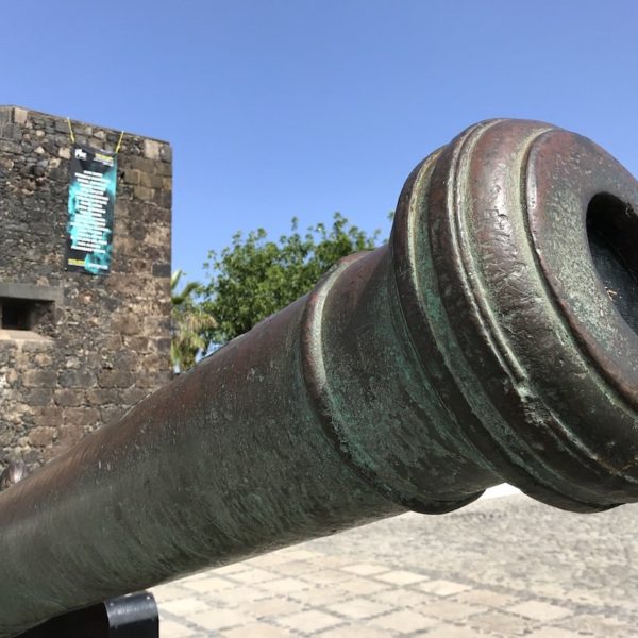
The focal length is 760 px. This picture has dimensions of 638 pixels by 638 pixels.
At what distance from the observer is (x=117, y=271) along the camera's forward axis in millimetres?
8023

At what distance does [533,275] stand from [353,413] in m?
0.37

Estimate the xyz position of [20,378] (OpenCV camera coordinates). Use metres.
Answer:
(-2.83, 0.56, 7.25)

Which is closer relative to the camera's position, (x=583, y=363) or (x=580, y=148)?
(x=583, y=363)

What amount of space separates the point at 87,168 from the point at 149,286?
138 centimetres

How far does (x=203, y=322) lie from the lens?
2725cm

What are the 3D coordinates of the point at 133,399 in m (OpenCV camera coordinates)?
(-1.95, 0.85, 8.04)

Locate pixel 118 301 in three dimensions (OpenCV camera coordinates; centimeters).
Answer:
(-210, -18, 799)

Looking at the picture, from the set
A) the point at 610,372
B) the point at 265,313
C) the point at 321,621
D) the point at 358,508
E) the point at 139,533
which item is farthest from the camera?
the point at 265,313

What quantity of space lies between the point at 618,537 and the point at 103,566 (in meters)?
6.63

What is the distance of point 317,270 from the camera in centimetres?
2583

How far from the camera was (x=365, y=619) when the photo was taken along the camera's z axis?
4.48 metres

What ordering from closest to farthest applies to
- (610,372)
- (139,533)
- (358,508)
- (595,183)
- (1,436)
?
(610,372), (595,183), (358,508), (139,533), (1,436)

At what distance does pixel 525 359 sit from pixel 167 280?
7.80 metres

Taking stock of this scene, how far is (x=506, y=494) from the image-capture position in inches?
393

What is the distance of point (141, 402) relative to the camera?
179 centimetres

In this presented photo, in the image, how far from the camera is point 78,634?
2.53m

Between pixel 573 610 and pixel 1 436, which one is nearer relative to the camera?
pixel 573 610

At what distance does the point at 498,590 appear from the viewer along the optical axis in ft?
16.7

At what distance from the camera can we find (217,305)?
89.8 ft

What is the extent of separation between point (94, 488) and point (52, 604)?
0.50 metres

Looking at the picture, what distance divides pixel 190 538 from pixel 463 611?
3509 mm

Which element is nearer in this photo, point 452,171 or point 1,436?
point 452,171
